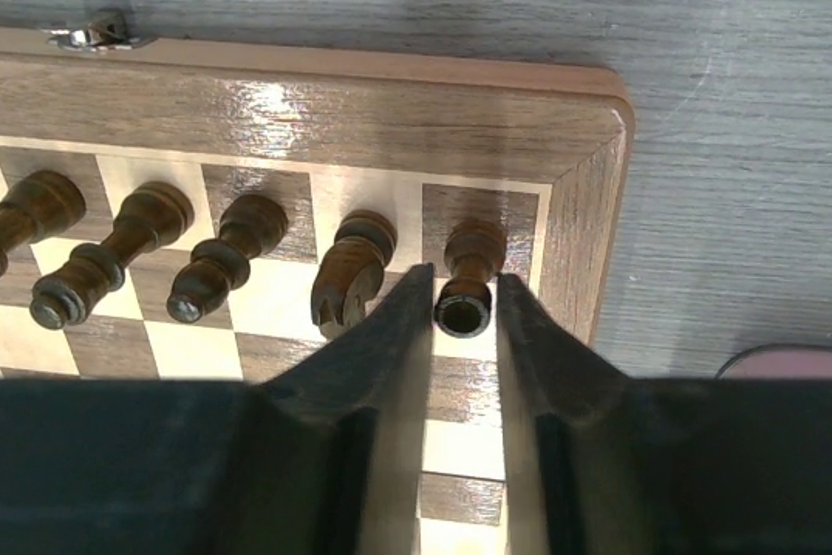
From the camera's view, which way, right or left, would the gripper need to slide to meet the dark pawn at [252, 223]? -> Left
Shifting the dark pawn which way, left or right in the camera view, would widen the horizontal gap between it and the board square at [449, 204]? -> Left
